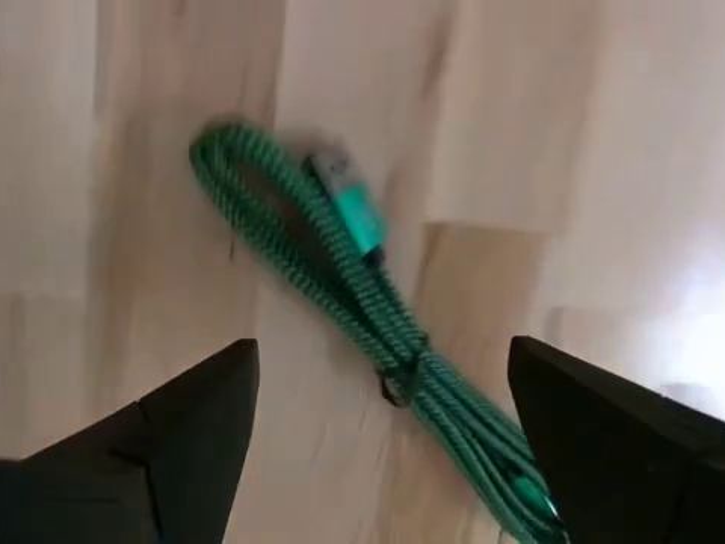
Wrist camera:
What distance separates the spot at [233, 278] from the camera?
0.122 m.
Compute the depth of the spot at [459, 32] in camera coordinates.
0.119 m.
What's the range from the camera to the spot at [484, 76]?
0.123 m.
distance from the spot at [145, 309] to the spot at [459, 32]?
0.102 m.
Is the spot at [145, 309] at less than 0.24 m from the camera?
Yes.
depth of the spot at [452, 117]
0.123 m.
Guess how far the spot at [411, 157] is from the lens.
0.124 m.
